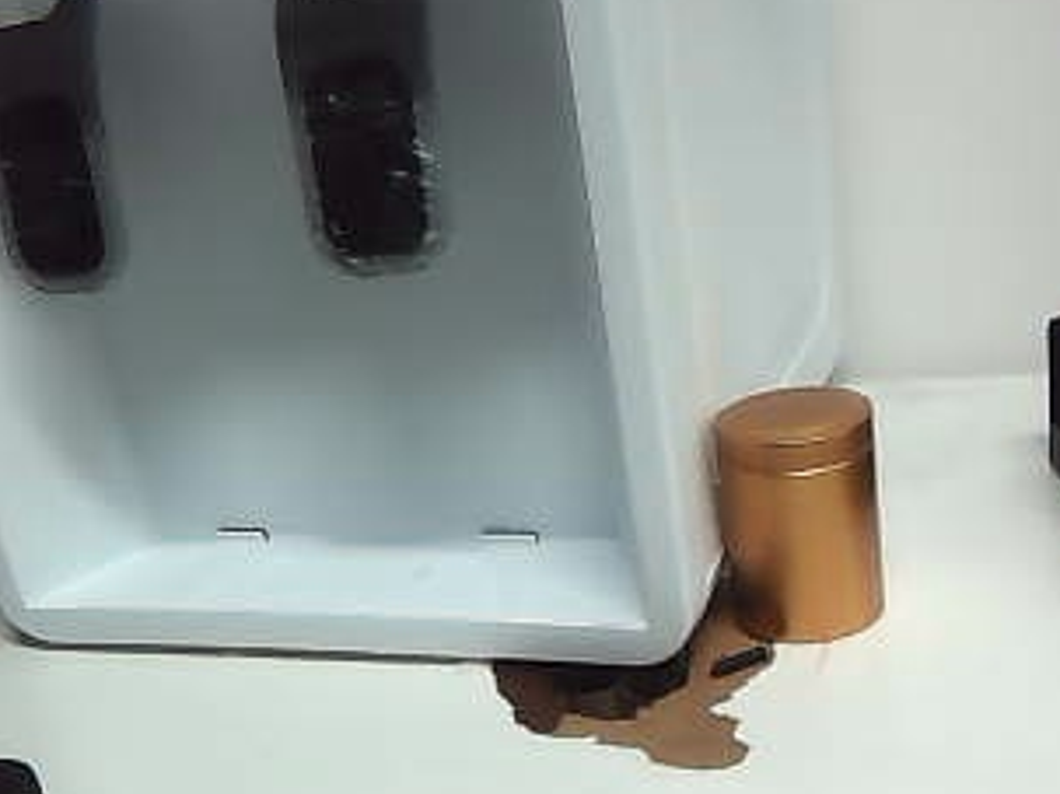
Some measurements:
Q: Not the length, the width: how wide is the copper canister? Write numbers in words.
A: Forty-three millimetres.
